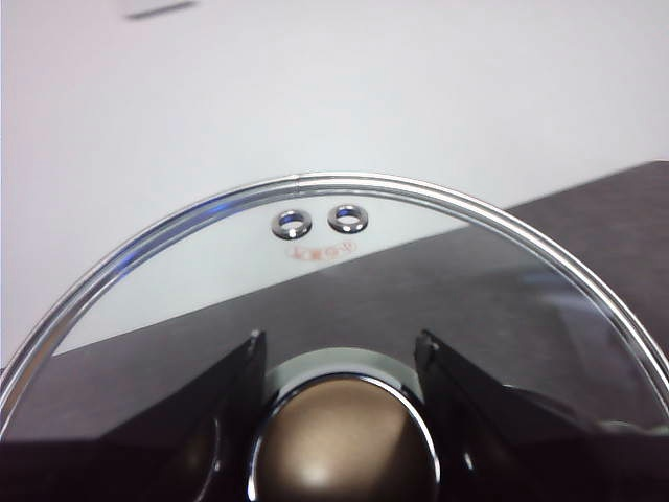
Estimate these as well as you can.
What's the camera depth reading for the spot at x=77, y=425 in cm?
69 centimetres

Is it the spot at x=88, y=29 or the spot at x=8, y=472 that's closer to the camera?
the spot at x=8, y=472

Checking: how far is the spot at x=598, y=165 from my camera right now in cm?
98 centimetres

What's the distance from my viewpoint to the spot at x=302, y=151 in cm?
77 centimetres

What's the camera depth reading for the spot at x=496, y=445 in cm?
8 centimetres

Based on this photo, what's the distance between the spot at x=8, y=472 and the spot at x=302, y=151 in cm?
74 centimetres

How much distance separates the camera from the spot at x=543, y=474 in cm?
7 centimetres

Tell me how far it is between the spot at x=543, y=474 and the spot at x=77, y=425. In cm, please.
78 centimetres

